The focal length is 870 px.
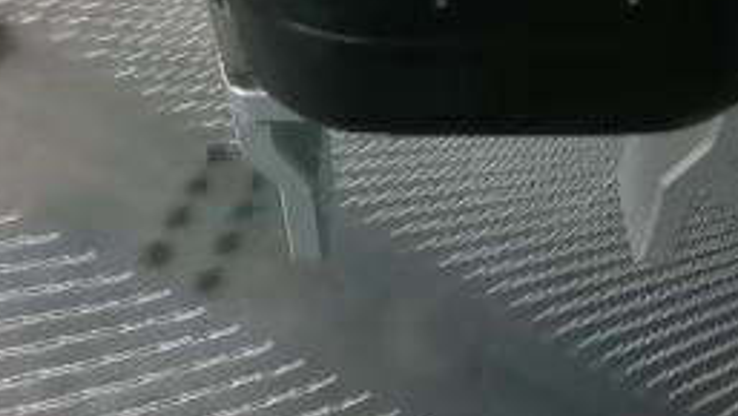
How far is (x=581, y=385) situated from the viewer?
1.862ft

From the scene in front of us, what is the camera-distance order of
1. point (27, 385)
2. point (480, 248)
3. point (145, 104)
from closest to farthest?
point (27, 385)
point (145, 104)
point (480, 248)

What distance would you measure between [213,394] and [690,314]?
1.397 feet

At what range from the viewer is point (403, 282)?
1.786ft

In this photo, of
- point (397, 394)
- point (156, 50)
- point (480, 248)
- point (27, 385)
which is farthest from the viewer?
point (480, 248)

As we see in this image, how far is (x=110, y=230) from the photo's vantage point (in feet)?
1.499

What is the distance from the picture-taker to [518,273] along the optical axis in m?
0.609

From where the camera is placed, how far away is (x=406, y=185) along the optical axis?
1.992 ft

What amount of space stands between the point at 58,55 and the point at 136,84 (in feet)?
0.149

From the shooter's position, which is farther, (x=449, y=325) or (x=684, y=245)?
(x=684, y=245)

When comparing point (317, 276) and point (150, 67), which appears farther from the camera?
point (150, 67)

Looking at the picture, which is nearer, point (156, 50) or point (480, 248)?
point (156, 50)

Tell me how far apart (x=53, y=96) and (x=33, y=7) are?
7.3 cm

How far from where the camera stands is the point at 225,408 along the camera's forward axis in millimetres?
425

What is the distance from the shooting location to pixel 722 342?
2.257ft

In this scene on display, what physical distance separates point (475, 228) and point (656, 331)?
0.543 feet

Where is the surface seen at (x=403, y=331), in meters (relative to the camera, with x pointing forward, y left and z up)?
(0.518, -0.021, -0.074)

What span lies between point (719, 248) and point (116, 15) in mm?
552

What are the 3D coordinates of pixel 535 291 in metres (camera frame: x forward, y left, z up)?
(0.607, -0.117, -0.059)

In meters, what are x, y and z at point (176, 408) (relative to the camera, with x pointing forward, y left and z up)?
(0.412, 0.089, -0.094)

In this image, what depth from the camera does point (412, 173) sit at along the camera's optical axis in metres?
0.618

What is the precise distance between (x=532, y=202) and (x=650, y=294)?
120 mm

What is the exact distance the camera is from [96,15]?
557mm
